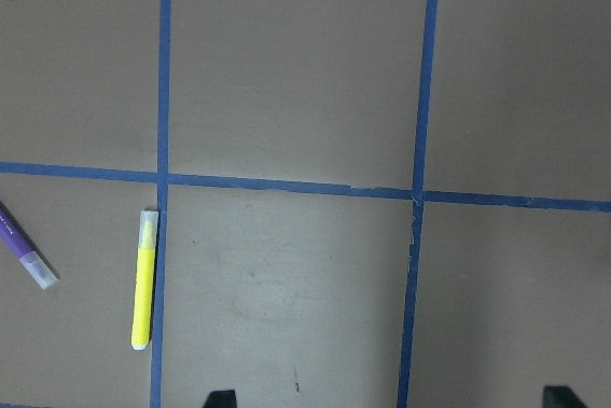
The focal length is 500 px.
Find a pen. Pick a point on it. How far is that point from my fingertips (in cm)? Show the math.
Where the fingertips would meet: at (386, 398), depth ≈ 16.0 cm
Pen: at (149, 217), depth ≈ 46.7 cm
Forward = object depth - fingertip depth = 46.7 - 16.0 = 30.7 cm
Right of the fingertips ≈ -19.8 cm
Down from the fingertips ≈ -5.9 cm
Straight-line distance = √(forward² + right² + down²) = √(30.7² + (-19.8)² + (-5.9)²) = 37.0 cm
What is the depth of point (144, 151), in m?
0.468
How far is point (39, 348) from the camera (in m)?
0.489
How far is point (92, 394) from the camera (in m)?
0.493
